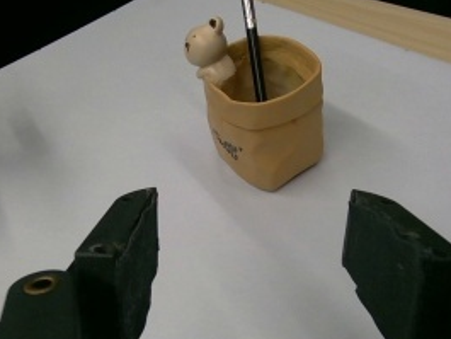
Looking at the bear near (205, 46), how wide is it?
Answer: I'd put it at 1.0 inches.
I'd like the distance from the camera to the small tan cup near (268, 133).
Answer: Its depth is about 8.6 inches.
